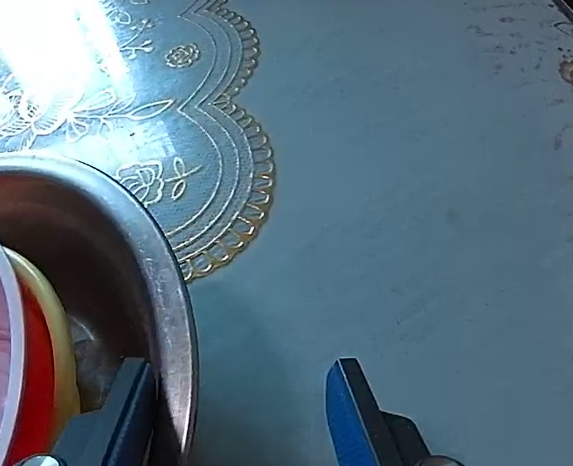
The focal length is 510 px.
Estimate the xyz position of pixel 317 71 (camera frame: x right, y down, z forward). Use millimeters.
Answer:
(17, -83, 255)

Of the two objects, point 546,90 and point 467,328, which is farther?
point 546,90

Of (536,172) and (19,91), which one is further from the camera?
(19,91)

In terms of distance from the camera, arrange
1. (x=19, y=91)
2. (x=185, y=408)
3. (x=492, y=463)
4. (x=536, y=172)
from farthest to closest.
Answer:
(x=19, y=91)
(x=536, y=172)
(x=492, y=463)
(x=185, y=408)

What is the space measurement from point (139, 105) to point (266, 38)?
0.269ft

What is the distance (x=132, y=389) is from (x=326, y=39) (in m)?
0.226

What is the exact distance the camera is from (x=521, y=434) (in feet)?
0.489

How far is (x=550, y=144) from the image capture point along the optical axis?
212 mm

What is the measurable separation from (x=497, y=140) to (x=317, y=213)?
0.300 ft

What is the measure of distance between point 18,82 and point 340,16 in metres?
0.210

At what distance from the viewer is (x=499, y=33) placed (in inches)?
10.19

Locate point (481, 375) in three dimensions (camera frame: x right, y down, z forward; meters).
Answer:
(0.068, 0.048, 0.163)

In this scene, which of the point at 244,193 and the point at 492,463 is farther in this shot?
the point at 244,193

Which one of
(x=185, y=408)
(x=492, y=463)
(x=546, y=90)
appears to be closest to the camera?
(x=185, y=408)

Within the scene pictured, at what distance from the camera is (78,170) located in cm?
15.9

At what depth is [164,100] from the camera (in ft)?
0.847

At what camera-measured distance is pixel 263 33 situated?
0.915ft

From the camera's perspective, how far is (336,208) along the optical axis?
20.7 centimetres

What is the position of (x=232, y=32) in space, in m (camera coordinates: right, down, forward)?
(-0.031, -0.118, 0.284)

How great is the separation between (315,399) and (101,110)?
190 millimetres

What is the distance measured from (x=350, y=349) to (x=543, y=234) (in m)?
0.092

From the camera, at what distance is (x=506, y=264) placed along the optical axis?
0.184 meters

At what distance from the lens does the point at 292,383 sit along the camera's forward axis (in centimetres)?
17.0
